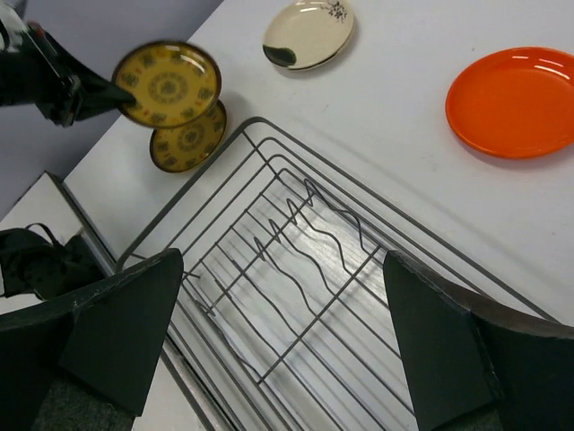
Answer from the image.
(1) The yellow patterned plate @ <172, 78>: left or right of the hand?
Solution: left
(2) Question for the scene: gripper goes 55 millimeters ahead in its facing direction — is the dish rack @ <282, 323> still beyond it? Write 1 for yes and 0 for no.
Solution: 1
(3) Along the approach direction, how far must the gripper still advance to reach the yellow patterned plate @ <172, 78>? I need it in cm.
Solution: 38.2
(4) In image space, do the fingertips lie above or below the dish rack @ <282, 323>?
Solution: above
